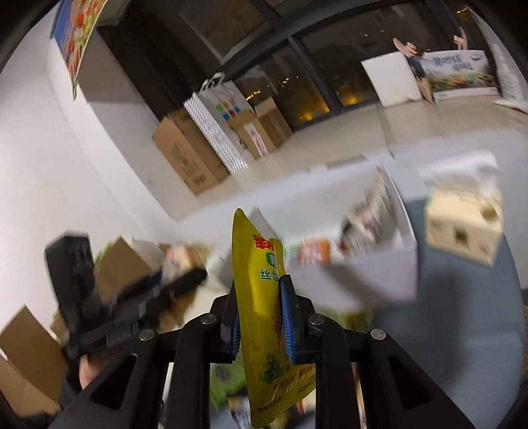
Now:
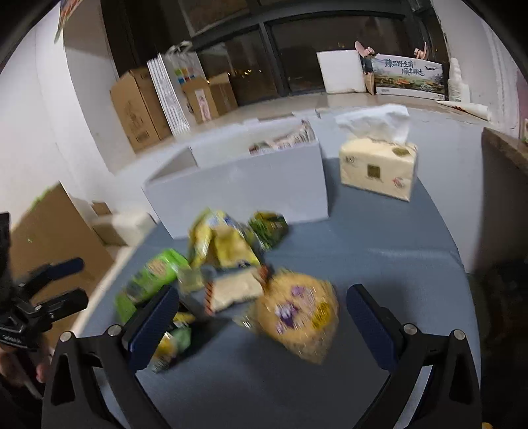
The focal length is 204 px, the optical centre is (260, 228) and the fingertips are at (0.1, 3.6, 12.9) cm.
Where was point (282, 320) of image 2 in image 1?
[364, 422]
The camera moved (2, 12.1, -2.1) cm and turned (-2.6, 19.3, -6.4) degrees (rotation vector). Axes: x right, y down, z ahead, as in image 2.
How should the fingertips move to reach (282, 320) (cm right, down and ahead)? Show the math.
Same point in image 1: (364, 422)
Lens distortion: too large to triangulate
Estimated depth ≈ 17.7 cm
Right of the camera ≈ 2.1 cm
Down from the camera ≈ 8.6 cm
Offset = (right, down, depth) - fingertips = (2.1, 8.6, 17.7) - (0.1, 3.6, 12.9) = (2.0, 5.0, 4.8) cm
Between the fingers? no
